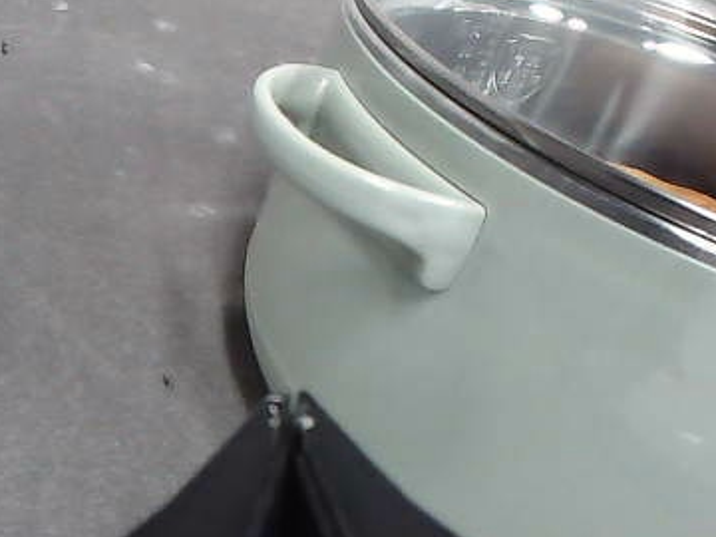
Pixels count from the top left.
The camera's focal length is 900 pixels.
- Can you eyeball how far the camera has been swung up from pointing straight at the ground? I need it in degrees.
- 58 deg
